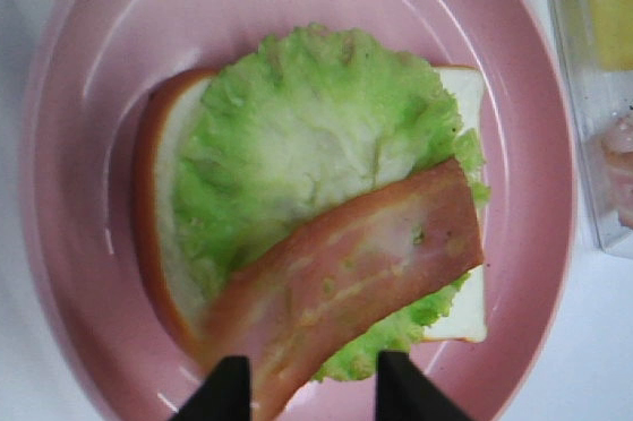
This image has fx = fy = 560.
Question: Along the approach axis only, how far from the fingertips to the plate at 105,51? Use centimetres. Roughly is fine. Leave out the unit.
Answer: 7

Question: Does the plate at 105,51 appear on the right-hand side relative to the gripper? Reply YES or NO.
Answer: NO.

